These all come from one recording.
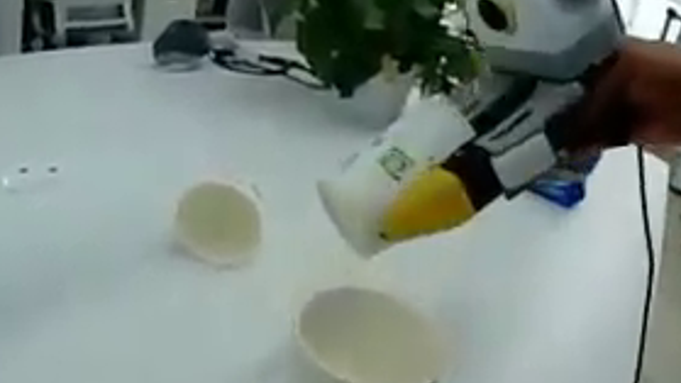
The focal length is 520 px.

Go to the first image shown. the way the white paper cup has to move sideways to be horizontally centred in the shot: right.
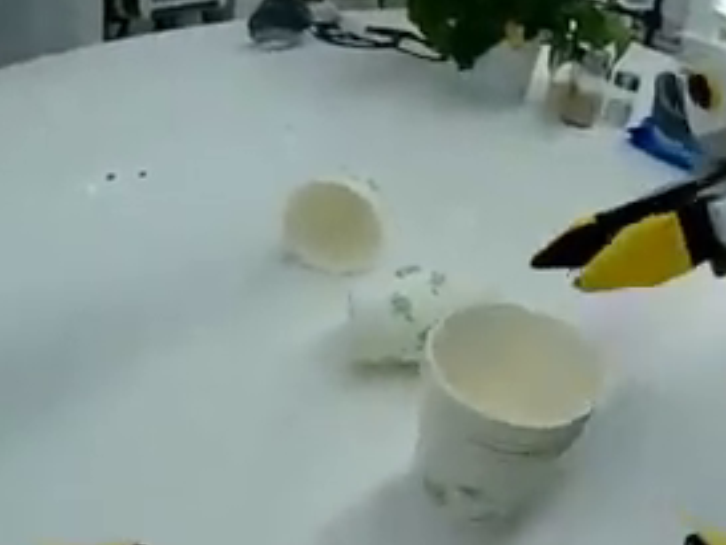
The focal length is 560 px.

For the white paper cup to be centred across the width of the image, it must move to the left.
